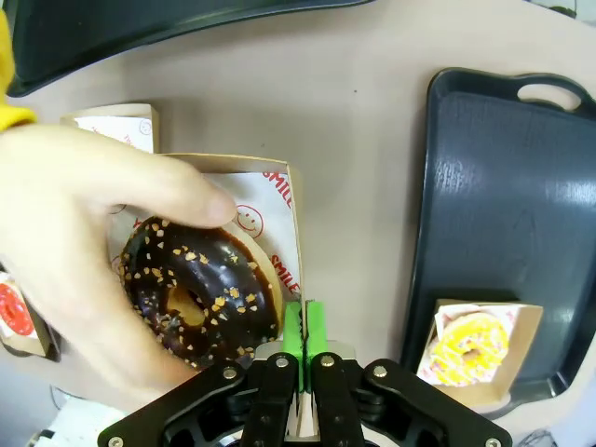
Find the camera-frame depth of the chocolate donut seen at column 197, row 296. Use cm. Depth: 14.3cm.
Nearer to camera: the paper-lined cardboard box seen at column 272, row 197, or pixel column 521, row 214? It's the paper-lined cardboard box seen at column 272, row 197.
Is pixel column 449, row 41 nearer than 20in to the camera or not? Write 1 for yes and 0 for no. 1
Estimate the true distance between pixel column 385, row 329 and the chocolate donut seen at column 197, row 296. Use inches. About 10.8in apart.
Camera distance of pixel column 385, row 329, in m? Looks like 0.362m.
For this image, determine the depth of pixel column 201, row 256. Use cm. That's 13.7cm.
